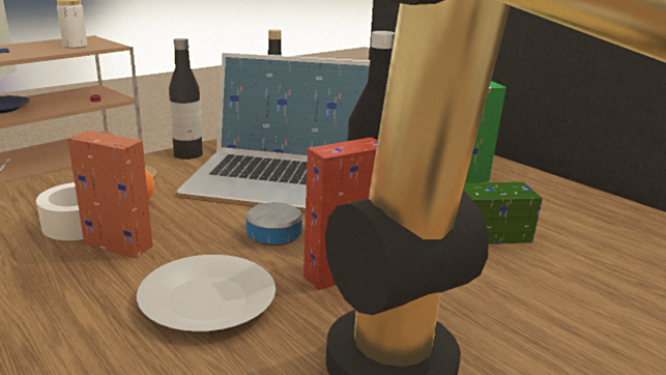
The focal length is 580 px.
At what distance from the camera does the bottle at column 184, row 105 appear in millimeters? About 1113 millimeters.
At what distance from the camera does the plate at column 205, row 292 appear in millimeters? About 719 millimeters.
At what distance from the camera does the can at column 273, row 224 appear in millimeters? About 835 millimeters.
